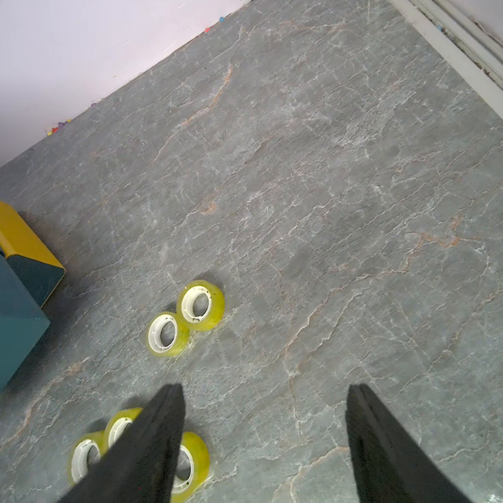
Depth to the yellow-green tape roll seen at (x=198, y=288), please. Approximately 30.9 cm.
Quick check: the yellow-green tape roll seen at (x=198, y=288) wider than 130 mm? no
